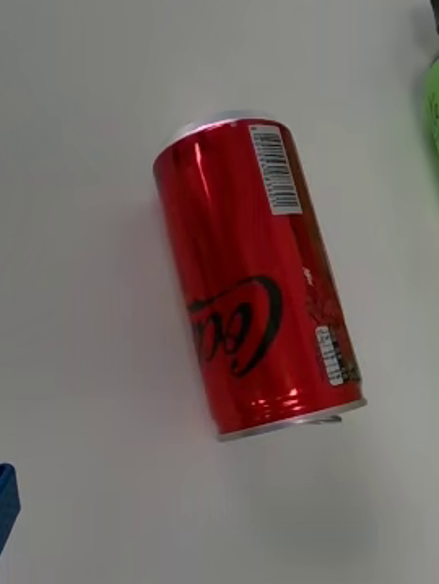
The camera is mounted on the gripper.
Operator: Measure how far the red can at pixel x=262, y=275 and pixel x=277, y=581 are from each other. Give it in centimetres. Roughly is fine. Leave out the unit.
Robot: 11
